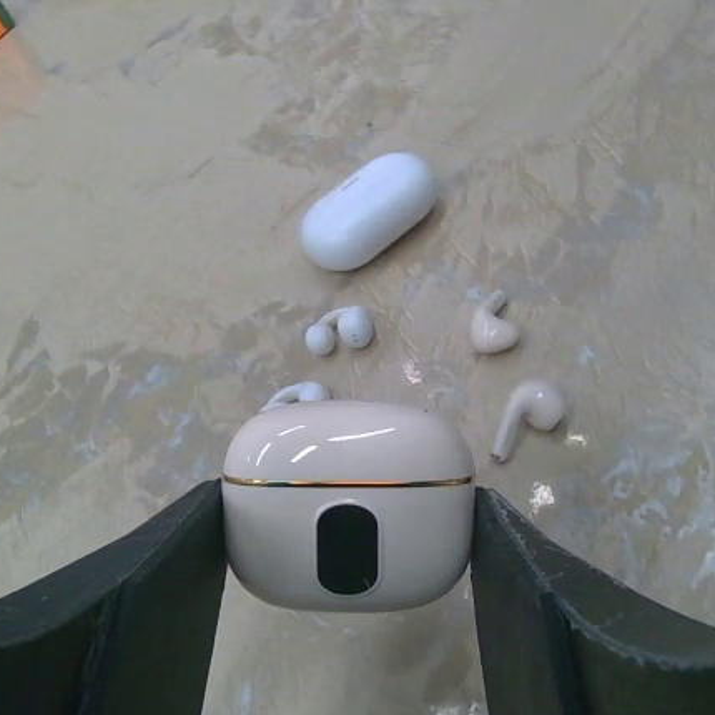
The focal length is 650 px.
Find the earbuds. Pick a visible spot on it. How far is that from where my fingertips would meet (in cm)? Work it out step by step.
Where the fingertips would meet: pixel (348, 511), depth ≈ 14.8 cm
Earbuds: pixel (524, 411), depth ≈ 22.0 cm
Forward = object depth - fingertip depth = 22.0 - 14.8 = 7.2 cm
Right of the fingertips ≈ 5.6 cm
Down from the fingertips ≈ -2.2 cm
Straight-line distance = √(forward² + right² + down²) = √(7.2² + 5.6² + (-2.2)²) = 9.4 cm
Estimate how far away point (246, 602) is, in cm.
21.9
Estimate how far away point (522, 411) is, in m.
0.220
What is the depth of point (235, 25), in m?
0.442
